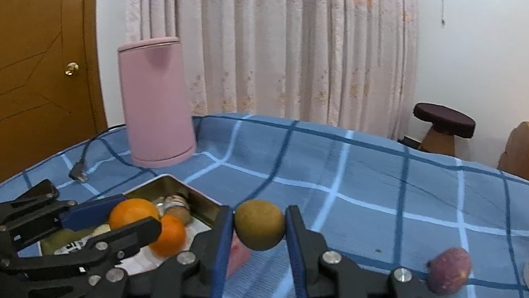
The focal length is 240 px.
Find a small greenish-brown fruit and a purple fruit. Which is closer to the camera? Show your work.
Small greenish-brown fruit: pixel (258, 221), depth ≈ 10.9 cm
Purple fruit: pixel (441, 277), depth ≈ 14.9 cm
Comparison: 10.9 < 14.9
Closer: small greenish-brown fruit
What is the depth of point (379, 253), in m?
0.224
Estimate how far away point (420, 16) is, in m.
1.698
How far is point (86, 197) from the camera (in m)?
0.311
